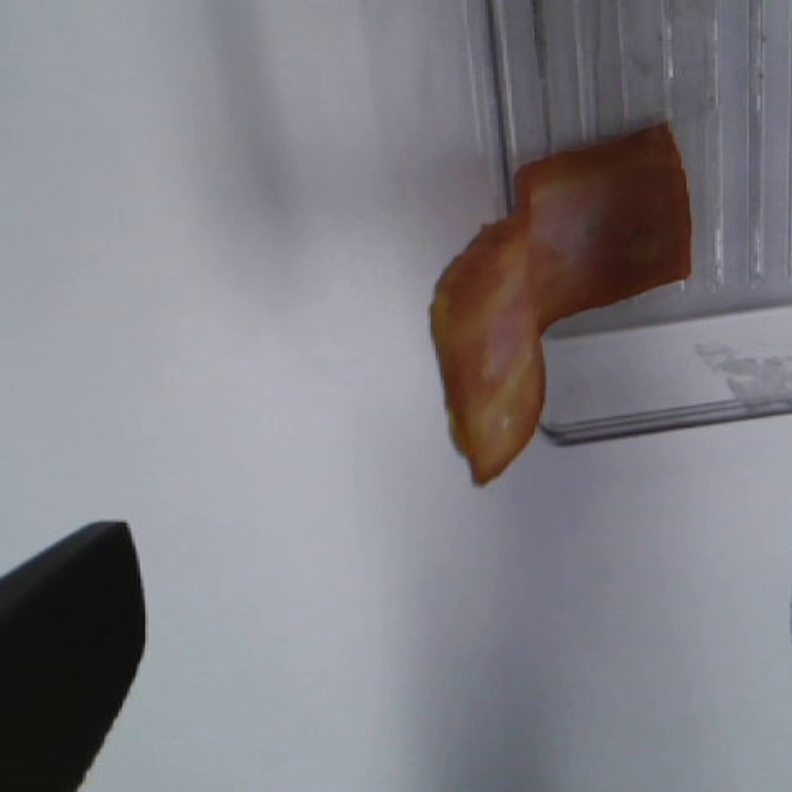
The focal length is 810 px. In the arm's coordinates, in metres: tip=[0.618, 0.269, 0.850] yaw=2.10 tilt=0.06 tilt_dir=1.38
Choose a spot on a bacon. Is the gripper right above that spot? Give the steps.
Bacon: pixel (563, 281)
Spot straight below the gripper: (458, 465)
Error right in the picture ≈ 0.032 m
Error up in the picture ≈ 0.010 m
Picture right, in the arm's axes = (cos(yaw), sin(yaw)) = (cos(2.10), sin(2.10)) = (-0.505, 0.863)
Picture up, in the arm's axes = (-sin(yaw), cos(yaw)) = (-0.863, -0.505)
Move = error right × picture right + error up × picture up = 0.032 × (-0.505, 0.863) + 0.010 × (-0.863, -0.505) = (-0.025, 0.023) m
New position = tip + move = (0.618, 0.269) + (-0.025, 0.023) = (0.593, 0.292) m
Distance to move = √((-0.025)² + 0.023²) = 0.034 m
Lined up (within 0.02 m)? 0.034 ≥ 0.02, so no
